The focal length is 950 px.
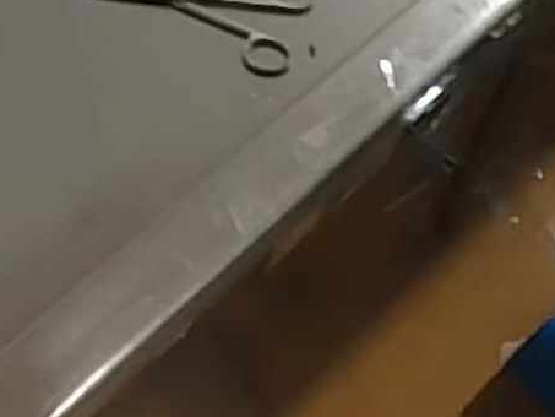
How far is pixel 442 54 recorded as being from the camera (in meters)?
0.507

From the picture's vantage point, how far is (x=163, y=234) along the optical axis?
0.431 meters

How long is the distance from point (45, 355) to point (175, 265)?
0.228 ft

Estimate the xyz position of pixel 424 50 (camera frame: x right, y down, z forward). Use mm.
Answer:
(76, -82, 504)

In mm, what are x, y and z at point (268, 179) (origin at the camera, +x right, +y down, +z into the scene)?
(-5, -14, 453)

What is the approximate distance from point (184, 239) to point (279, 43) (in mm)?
158

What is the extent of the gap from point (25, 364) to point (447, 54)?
268 millimetres

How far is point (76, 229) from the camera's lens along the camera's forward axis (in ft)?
1.513

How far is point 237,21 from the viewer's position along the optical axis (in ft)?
1.790

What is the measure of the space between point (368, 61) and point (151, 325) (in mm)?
175

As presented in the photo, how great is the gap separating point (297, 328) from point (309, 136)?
3.156 feet

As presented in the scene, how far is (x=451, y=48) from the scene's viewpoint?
0.509 m

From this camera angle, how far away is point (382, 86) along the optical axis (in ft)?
1.584

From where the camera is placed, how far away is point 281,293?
1.393 metres

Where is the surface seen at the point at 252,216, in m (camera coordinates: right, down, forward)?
(-0.012, 0.004, 0.443)

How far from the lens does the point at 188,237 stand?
17.04 inches

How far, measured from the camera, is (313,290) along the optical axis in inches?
55.60
